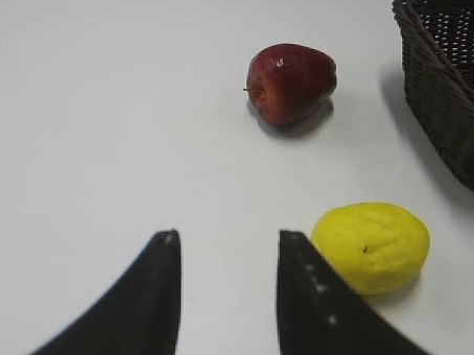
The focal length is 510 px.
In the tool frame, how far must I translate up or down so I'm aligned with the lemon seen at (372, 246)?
Down: 0.112 m.

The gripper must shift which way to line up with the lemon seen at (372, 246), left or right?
Right.

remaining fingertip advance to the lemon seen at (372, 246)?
0.183 m.

